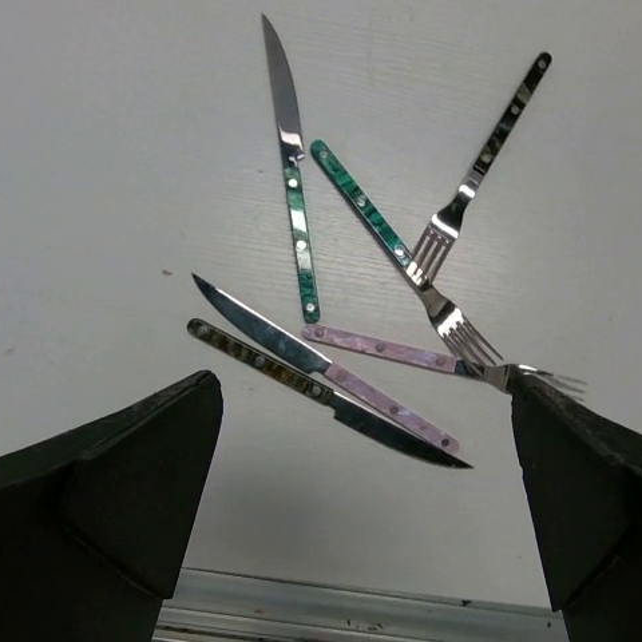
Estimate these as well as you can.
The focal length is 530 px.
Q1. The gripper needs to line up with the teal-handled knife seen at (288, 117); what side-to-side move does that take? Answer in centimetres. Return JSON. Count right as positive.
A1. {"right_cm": -6.8}

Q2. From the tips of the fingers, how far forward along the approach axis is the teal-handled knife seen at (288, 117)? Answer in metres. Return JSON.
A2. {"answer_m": 0.288}

